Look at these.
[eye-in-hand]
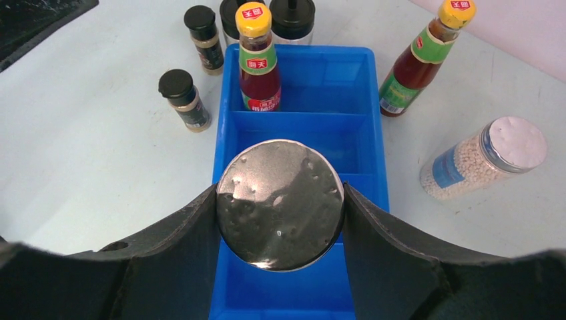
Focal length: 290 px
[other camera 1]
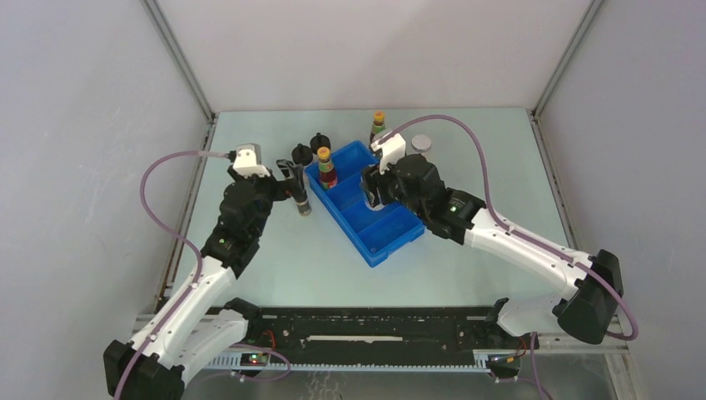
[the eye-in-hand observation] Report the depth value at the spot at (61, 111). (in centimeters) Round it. 44
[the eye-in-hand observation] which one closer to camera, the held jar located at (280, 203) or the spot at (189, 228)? spot at (189, 228)
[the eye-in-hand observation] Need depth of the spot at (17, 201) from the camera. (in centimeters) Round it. 40
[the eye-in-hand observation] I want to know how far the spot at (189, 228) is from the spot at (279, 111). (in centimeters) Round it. 34
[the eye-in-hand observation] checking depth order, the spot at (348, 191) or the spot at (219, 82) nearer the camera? spot at (348, 191)
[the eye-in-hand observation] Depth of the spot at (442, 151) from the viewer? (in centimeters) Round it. 43
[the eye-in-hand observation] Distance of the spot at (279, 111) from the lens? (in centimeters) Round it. 41
